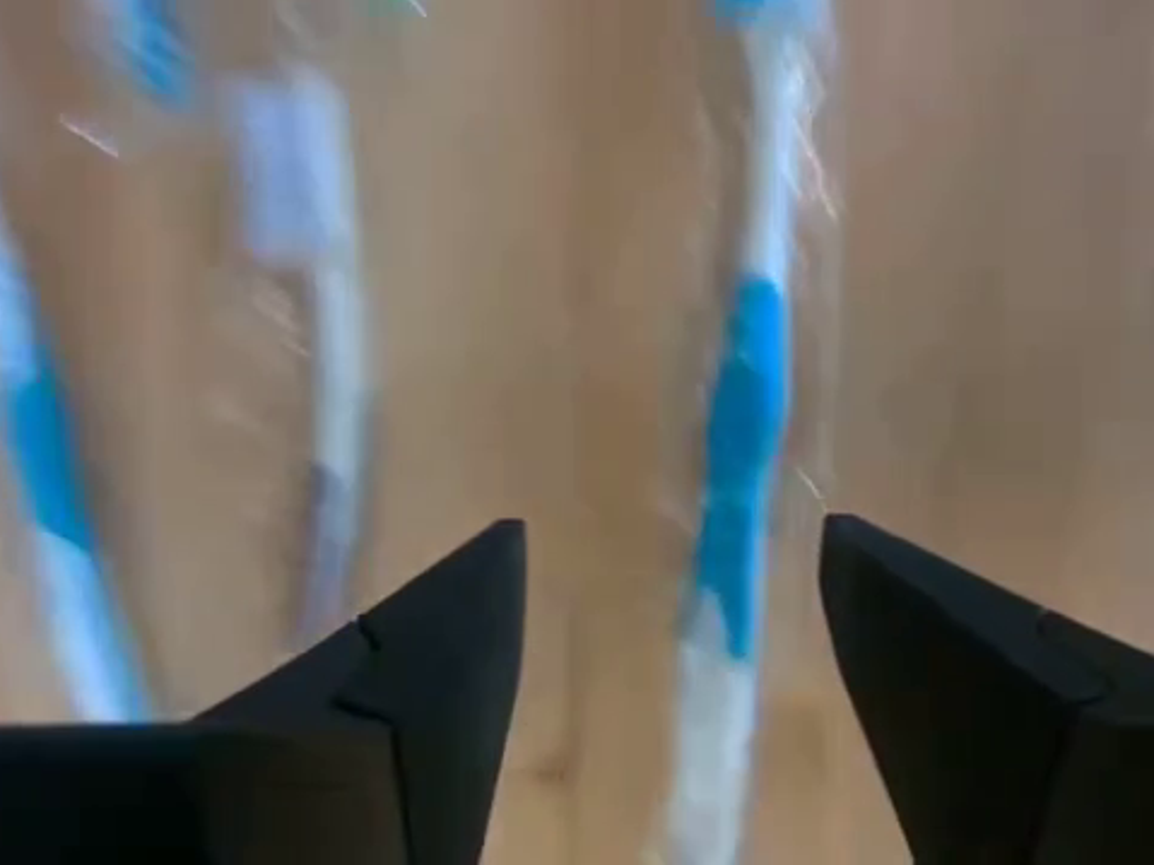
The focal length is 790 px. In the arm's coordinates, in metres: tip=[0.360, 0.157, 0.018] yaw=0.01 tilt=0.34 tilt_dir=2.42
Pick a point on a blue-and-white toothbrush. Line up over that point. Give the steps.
Blue-and-white toothbrush: at (740, 456)
Going straight down, the gripper lands at: (715, 515)
Error right in the picture ≈ 0.004 m
Error up in the picture ≈ 0.011 m
Picture right, in the arm's axes = (cos(yaw), sin(yaw)) = (cos(0.01), sin(0.01)) = (1.000, 0.010)
Picture up, in the arm's axes = (-sin(yaw), cos(yaw)) = (-0.010, 1.000)
Move = error right · picture right + error up · picture up = 0.004 · (1.000, 0.010) + 0.011 · (-0.010, 1.000) = (0.004, 0.011) m
New position = tip + move = (0.360, 0.157) + (0.004, 0.011) = (0.364, 0.168) m
Distance to move = √(0.004² + 0.011²) = 0.012 m
Lined up to begin with (within 0.02 m)? 0.012 < 0.02, so yes
